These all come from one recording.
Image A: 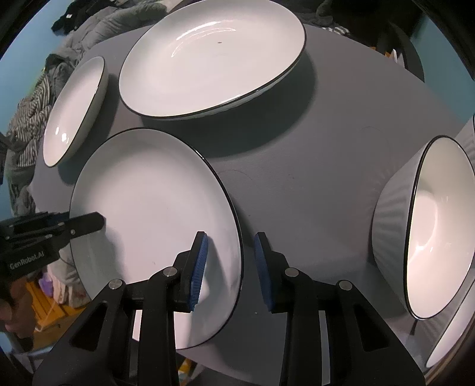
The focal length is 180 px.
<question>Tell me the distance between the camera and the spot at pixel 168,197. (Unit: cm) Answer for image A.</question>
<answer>13.6 centimeters.</answer>
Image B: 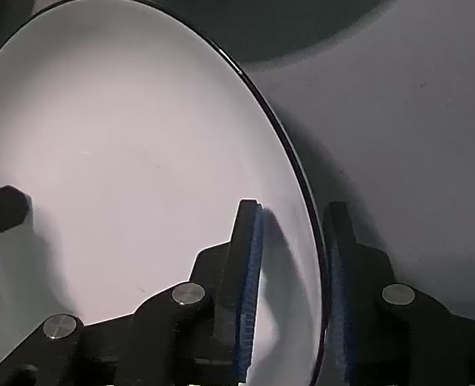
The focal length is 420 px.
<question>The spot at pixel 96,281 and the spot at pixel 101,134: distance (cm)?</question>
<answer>6.2 centimeters.</answer>
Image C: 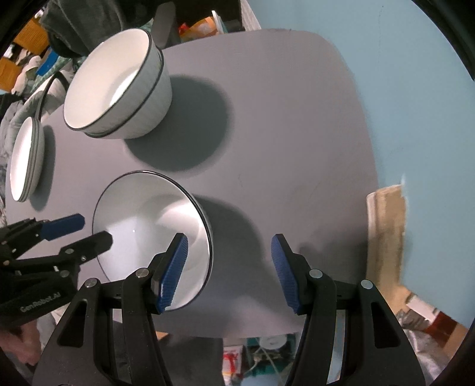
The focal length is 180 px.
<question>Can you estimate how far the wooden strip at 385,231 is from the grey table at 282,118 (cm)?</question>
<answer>15.0 centimeters.</answer>
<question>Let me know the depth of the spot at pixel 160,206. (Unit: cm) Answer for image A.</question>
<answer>13.9 centimeters.</answer>
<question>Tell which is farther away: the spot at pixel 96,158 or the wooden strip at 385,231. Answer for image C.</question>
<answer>The spot at pixel 96,158.</answer>
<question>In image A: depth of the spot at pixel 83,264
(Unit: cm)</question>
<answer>13.6 centimeters.</answer>
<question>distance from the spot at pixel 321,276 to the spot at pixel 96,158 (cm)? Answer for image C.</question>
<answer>26.6 centimeters.</answer>
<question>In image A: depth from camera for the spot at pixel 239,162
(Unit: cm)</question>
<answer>15.4 centimeters.</answer>
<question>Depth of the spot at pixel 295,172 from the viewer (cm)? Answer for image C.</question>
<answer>16.7 centimeters.</answer>
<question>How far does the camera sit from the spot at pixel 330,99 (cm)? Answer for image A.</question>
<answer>14.4 centimeters.</answer>
